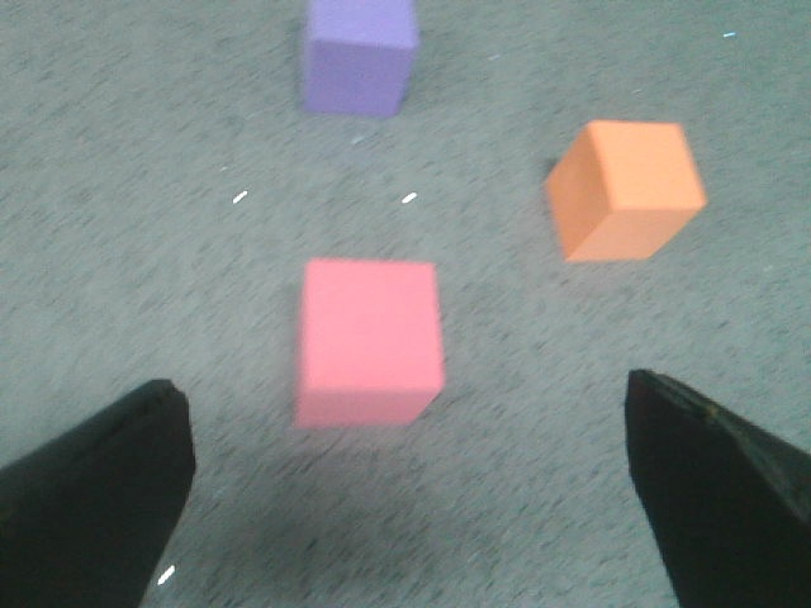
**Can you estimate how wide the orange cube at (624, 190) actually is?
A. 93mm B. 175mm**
A.

